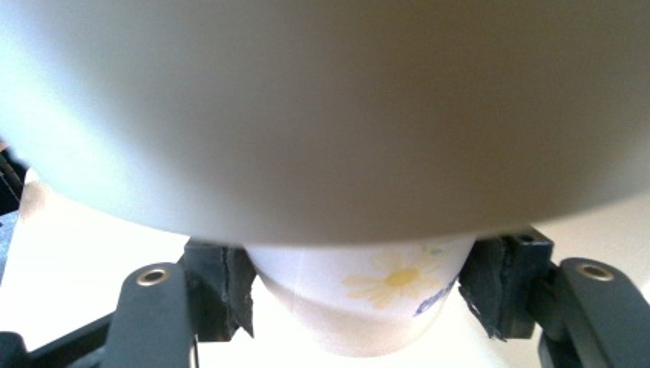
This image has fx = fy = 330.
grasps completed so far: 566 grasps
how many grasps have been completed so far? 566 grasps have been completed so far.
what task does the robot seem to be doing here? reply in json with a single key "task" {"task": "gripping a white cup-like object"}
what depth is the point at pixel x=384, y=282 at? It's roughly 6.1 cm from the lens.
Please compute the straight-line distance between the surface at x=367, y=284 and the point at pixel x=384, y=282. 0.3 cm or so.
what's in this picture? a close-up from a gripper's camera, with two black fingers on either side of a white, cup-like object with a yellow flower on it, and a big blurry pale shape filling the top of the view.
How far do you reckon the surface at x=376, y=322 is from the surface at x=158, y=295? I'd say 4.3 cm.
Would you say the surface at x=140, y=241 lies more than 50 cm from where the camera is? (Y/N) N
